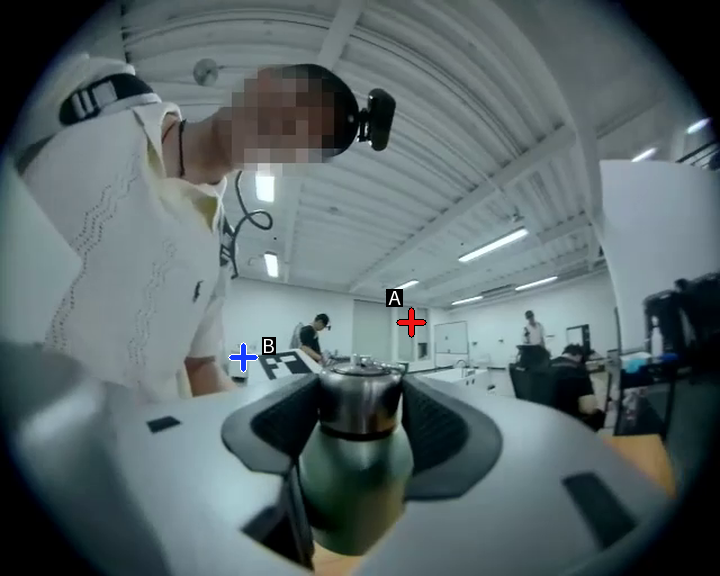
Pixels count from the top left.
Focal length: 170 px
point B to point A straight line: 4.55 m.
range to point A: 5.05 m.
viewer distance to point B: 3.14 m.
